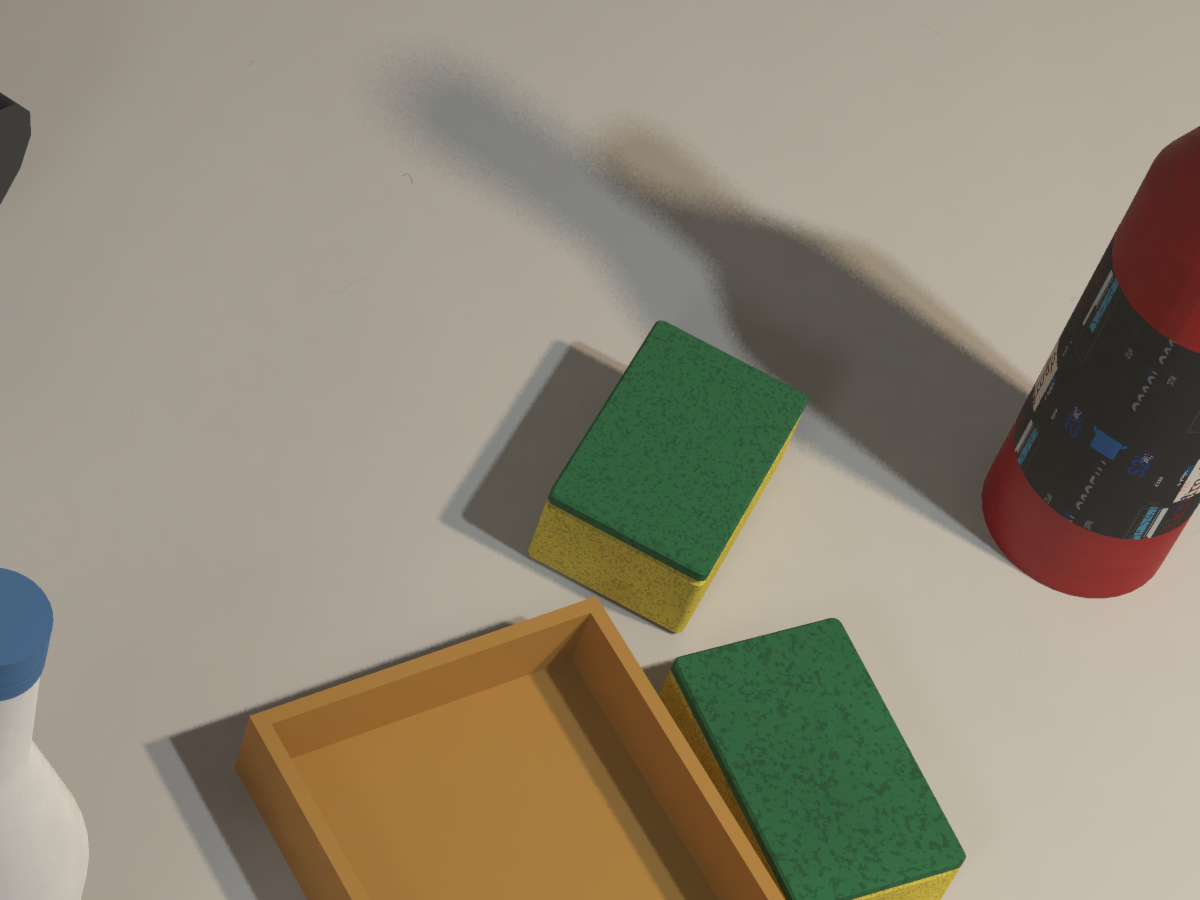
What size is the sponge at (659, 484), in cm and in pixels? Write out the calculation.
Physical size ≈ 10.6 cm
Edges: (599, 591), (733, 357)
Size in the image = sqrt((733 - 599)^2 + (591 - 357)^2) = 270 px
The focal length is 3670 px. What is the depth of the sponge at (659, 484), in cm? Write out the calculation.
Distance = focal length * physical size / size in the image = 3670 * 10.6 / 270 = 144.1 cm
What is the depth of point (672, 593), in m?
1.33
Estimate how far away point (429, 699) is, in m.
1.30
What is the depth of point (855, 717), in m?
1.31
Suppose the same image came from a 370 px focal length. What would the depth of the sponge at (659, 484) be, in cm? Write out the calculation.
Distance = focal length * physical size / size in the image = 370 * 10.6 / 270 = 14.5 cm
